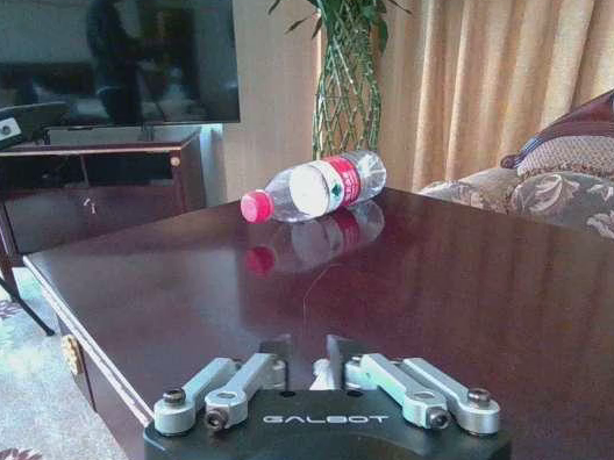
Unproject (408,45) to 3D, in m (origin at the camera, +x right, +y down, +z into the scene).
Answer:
(0.534, -0.972, 2.451)

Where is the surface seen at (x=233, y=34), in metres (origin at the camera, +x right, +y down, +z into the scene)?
(-0.351, -0.926, 2.165)

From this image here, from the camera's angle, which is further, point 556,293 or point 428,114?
point 428,114

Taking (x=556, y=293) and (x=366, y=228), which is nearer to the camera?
(x=556, y=293)

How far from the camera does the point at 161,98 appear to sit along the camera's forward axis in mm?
2171

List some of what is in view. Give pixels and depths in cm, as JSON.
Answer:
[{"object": "bottle", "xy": [318, 188], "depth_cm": 51.2}]

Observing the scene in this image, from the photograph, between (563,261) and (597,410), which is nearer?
(597,410)

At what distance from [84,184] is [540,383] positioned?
2.374 m

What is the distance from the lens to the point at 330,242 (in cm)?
47.6

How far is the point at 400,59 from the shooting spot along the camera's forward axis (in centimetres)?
251.2

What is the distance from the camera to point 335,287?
0.384m

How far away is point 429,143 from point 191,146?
1.272 meters

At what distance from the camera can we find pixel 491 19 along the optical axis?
2136 mm

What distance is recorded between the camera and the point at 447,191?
140.0 centimetres

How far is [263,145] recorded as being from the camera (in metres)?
2.783

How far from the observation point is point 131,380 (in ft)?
0.914

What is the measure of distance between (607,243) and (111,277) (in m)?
0.475

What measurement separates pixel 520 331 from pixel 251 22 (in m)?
2.563
